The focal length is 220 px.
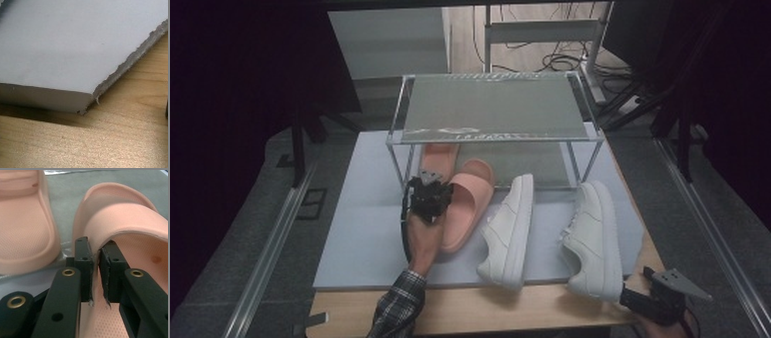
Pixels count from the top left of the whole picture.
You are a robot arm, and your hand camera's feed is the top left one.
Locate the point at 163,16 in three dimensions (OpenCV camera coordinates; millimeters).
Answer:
(42, -36, 121)

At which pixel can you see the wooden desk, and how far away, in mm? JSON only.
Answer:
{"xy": [131, 115], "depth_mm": 108}

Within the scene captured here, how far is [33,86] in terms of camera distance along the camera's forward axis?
9.4 centimetres

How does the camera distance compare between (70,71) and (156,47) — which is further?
(156,47)

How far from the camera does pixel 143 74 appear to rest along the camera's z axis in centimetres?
12.2

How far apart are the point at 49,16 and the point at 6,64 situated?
0.039m

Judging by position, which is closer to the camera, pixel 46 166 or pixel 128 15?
pixel 46 166

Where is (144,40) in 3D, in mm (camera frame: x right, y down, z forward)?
(29, -22, 111)

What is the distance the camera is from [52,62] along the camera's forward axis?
102 mm

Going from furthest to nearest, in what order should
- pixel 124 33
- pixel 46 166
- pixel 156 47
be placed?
pixel 156 47 > pixel 124 33 > pixel 46 166

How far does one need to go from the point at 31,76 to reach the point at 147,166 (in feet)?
0.202

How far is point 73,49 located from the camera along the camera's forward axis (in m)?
0.107

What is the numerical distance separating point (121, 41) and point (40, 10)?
5.2 cm

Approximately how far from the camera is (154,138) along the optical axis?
0.102m

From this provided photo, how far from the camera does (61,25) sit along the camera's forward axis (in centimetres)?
11.7

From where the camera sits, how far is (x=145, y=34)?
11.3 cm

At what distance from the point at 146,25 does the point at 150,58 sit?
0.81 inches

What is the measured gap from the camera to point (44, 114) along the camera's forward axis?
0.351ft
